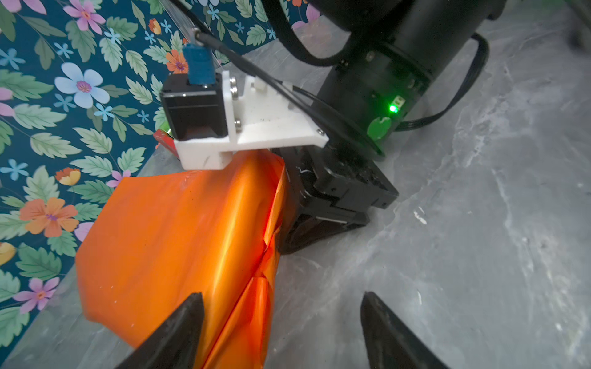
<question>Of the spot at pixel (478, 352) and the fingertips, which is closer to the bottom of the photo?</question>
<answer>The spot at pixel (478, 352)</answer>
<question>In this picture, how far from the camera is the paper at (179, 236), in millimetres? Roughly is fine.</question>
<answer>161 millimetres</answer>
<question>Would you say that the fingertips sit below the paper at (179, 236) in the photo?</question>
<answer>Yes</answer>
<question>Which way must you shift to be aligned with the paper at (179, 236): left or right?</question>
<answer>Left</answer>
